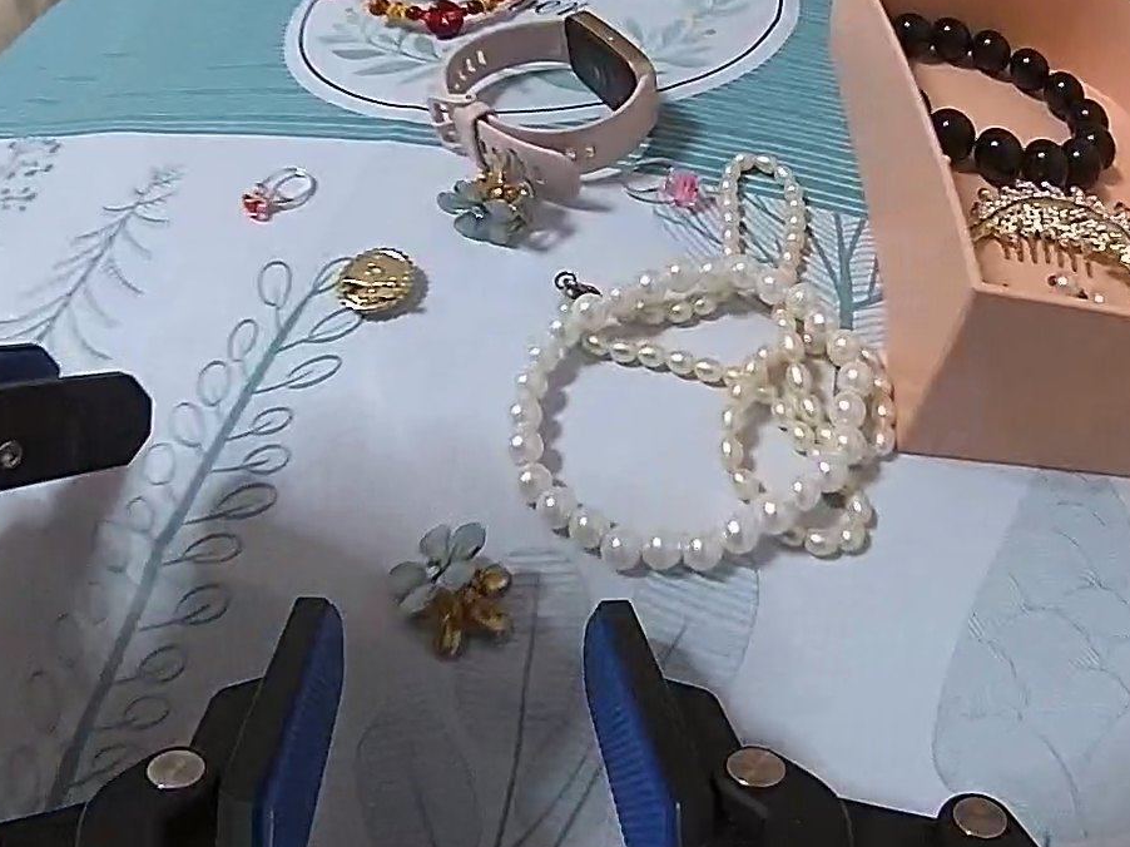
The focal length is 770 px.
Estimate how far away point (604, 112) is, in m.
0.21
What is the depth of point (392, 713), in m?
0.13
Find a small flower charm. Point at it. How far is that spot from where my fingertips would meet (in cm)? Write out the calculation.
Where the fingertips would meet: at (465, 649), depth ≈ 12.9 cm
Small flower charm: at (451, 584), depth ≈ 14.5 cm
Ahead = object depth - fingertip depth = 14.5 - 12.9 = 1.6 cm
Right of the fingertips ≈ -0.2 cm
Down from the fingertips ≈ -0.8 cm
Distance = √(ahead² + right² + down²) = √(1.6² + (-0.2)² + (-0.8)²) = 1.8 cm
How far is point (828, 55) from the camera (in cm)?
21.7
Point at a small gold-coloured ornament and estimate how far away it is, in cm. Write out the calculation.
Position in the image: (381, 278)
Edges: (338, 282), (419, 282)
Size in the image = 419 - 338 = 81 px
Actual size ≈ 2.1 cm
Depth = focal length · actual size / size in the image = 770 · 2.1 / 81 = 20.0 cm
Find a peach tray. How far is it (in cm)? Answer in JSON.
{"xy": [1007, 370], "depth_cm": 11.2}
